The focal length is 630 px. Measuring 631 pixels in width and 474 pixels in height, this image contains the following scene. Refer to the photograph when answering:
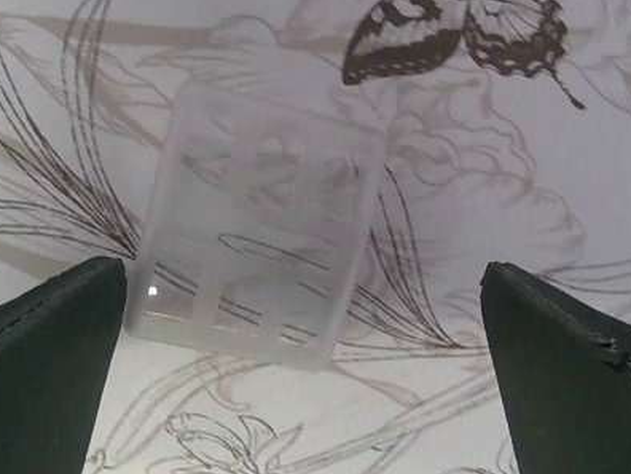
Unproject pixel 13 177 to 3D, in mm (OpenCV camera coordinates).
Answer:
(-72, -14, 148)

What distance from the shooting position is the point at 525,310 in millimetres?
123

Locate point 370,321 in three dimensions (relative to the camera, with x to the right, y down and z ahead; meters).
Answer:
(0.015, 0.022, 0.169)

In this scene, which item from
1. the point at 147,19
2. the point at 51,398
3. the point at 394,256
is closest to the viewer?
the point at 51,398

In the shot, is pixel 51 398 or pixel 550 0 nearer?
pixel 51 398

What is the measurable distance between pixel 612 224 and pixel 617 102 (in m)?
0.034

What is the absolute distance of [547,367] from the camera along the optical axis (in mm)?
113

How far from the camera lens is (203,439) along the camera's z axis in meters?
0.168

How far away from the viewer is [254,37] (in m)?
0.151

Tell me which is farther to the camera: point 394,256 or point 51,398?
point 394,256

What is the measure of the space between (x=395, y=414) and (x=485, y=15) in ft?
0.358

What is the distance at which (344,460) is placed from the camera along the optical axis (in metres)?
0.175

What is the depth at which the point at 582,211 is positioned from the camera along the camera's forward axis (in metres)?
0.173

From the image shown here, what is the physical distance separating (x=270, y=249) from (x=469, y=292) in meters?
0.056

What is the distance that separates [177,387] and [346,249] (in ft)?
0.184

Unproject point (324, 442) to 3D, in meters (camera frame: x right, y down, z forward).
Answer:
(0.002, 0.056, 0.173)

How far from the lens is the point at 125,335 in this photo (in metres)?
0.159

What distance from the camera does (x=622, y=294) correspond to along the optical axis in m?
0.179

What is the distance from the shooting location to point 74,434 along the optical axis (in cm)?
12.0

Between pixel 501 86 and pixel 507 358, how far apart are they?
0.234 ft

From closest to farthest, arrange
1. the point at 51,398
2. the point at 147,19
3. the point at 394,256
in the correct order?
the point at 51,398 → the point at 147,19 → the point at 394,256

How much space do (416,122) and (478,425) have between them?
0.286 feet
